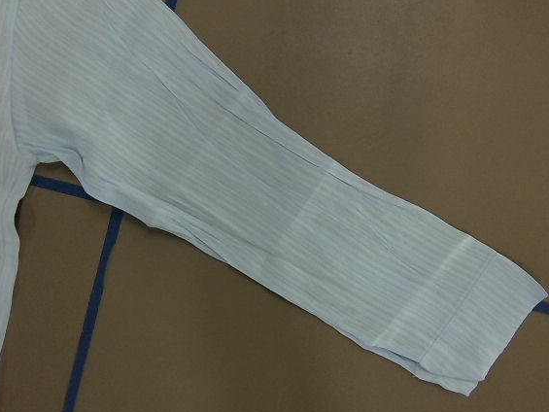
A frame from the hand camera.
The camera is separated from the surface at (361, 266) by 0.367 m.
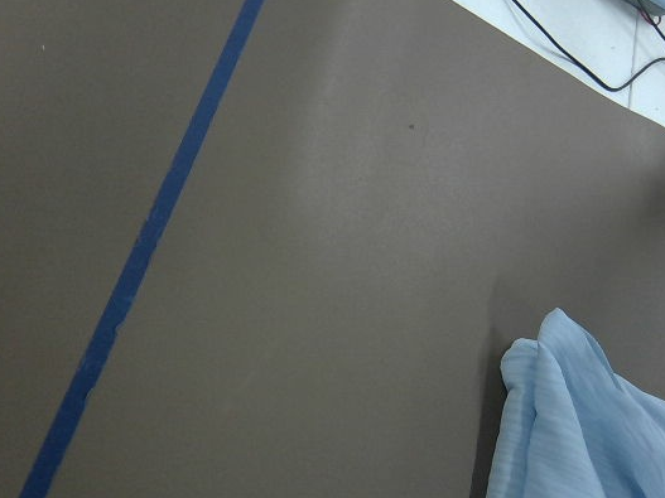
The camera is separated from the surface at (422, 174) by 0.373 m.
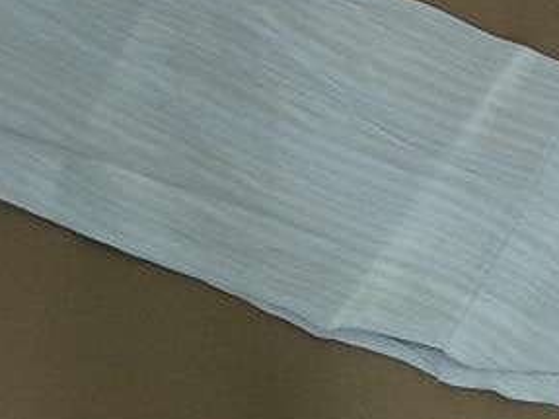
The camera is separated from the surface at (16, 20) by 0.321 m.
